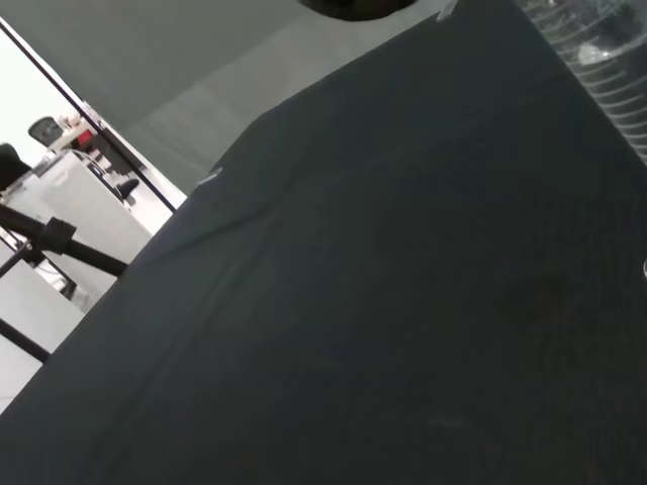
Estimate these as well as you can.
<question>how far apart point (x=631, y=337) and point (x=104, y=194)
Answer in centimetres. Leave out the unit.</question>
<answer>234</answer>
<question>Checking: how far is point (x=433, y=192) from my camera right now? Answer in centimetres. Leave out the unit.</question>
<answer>38</answer>
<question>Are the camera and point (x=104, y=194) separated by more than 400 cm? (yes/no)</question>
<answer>No</answer>
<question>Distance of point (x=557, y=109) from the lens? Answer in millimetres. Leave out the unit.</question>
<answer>362</answer>
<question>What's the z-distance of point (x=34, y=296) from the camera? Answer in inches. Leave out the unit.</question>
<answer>95</answer>
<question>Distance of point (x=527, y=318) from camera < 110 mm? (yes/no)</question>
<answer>No</answer>
